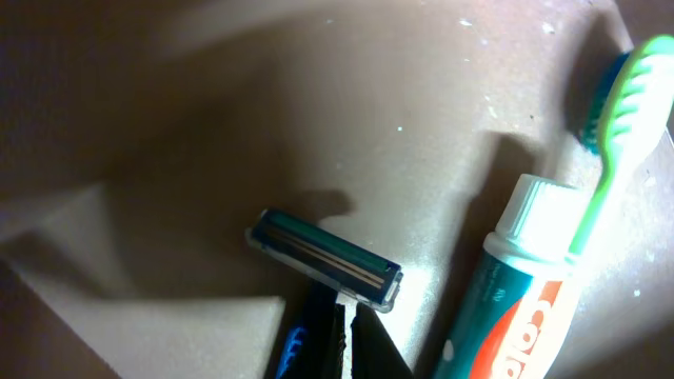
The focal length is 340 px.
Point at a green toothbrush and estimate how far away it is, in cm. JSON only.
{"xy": [623, 131], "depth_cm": 8.7}
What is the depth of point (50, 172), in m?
0.094
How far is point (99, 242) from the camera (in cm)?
9.9
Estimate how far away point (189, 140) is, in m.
0.094
